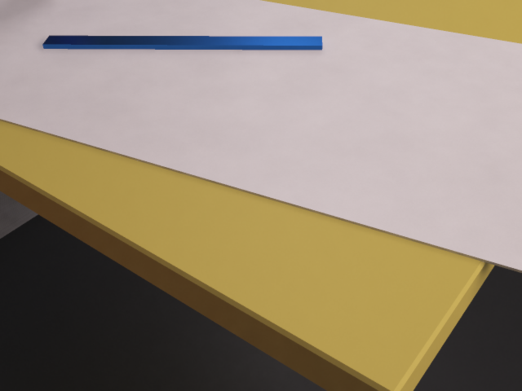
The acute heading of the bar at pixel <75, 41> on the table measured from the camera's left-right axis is 3 degrees.
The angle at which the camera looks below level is 39 degrees.
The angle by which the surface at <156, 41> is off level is 1 degree.
